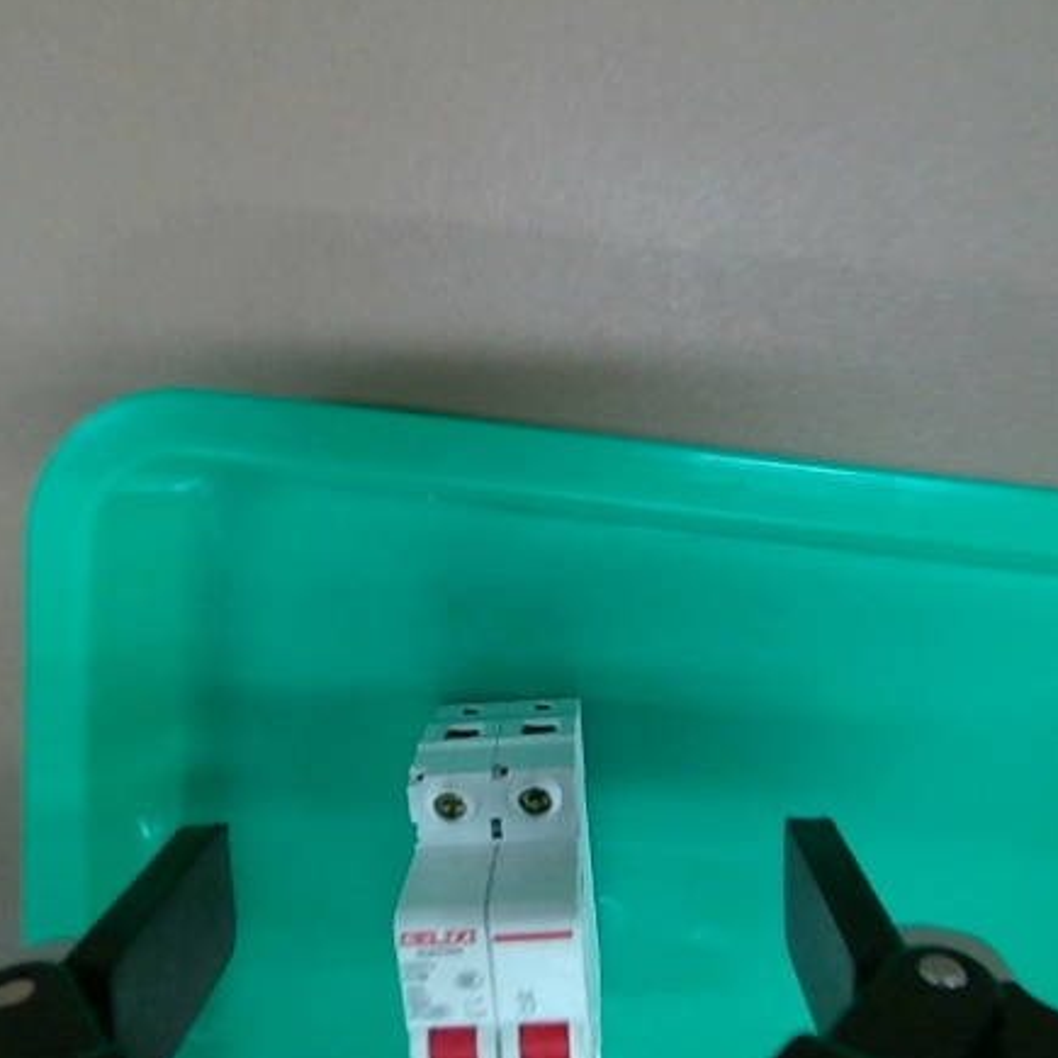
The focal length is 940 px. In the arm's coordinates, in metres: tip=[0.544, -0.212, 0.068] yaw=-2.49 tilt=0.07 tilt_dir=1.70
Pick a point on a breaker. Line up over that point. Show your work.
Breaker: pixel (497, 910)
Going straight down, the gripper lands at: (520, 761)
Gap right in the image ≈ -0.003 m
Gap up in the image ≈ -0.018 m
Image right, in the arm's axes = (cos(yaw), sin(yaw)) = (cos(-2.49), sin(-2.49)) = (-0.795, -0.606)
Image up, in the arm's axes = (-sin(yaw), cos(yaw)) = (0.606, -0.795)
Move = gap right × image right + gap up × image up = -0.003 × (-0.795, -0.606) + (-0.018) × (0.606, -0.795) = (-0.009, 0.016) m
Goal = tip + move = (0.544, -0.212) + (-0.009, 0.016) = (0.535, -0.196) m
Distance to move = √((-0.009)² + 0.016²) = 0.018 m
Lined up before moving (within 0.02 m)? 0.018 < 0.02, so yes
